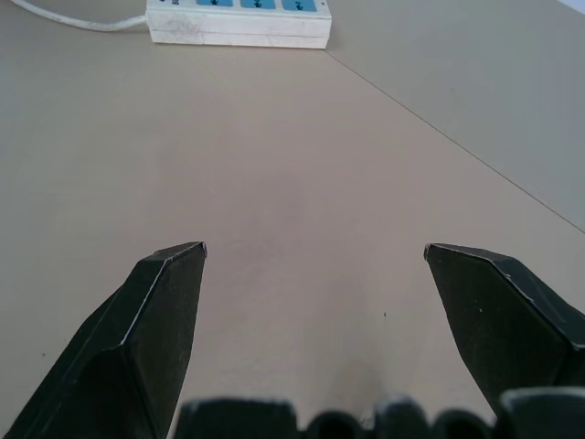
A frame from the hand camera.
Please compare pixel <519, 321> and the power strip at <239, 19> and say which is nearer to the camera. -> pixel <519, 321>
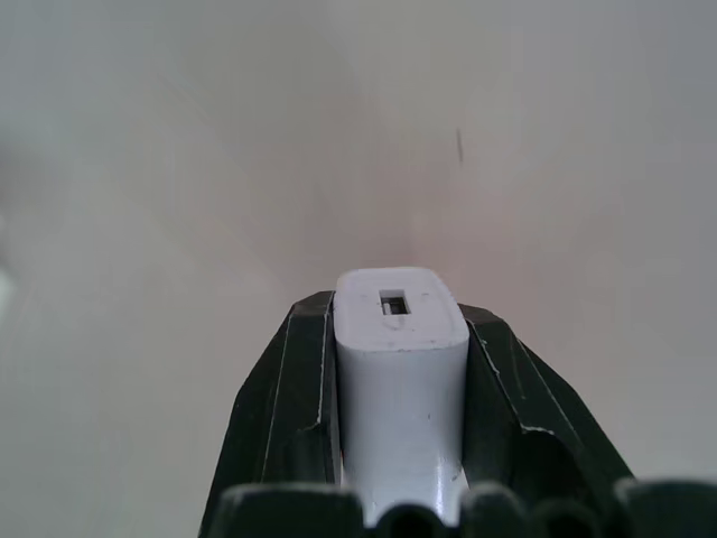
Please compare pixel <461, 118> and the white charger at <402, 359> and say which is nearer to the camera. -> white charger at <402, 359>
